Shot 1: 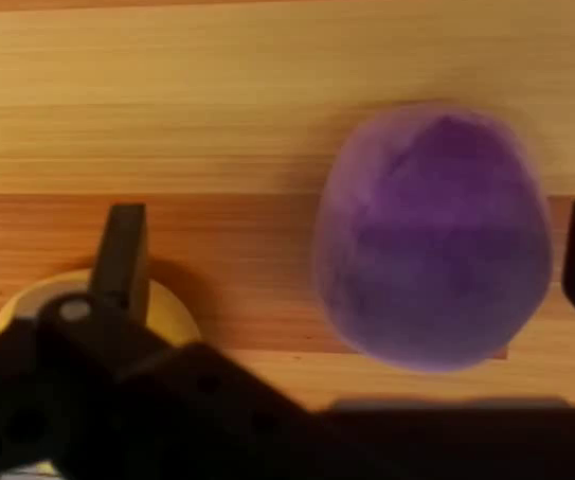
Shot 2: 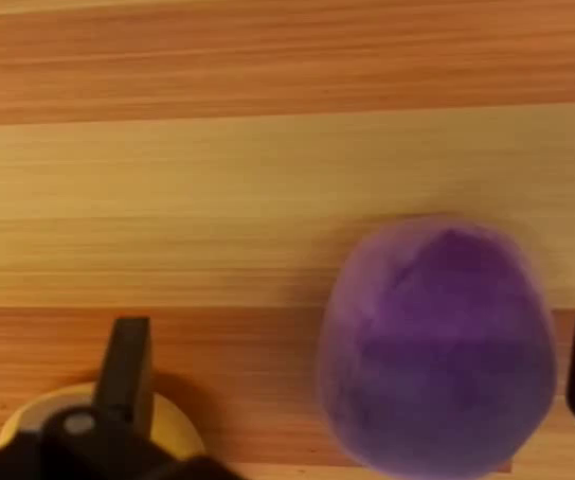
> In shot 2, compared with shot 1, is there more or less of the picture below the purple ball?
less
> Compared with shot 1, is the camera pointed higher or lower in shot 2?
higher
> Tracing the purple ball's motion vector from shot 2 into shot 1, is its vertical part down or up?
up
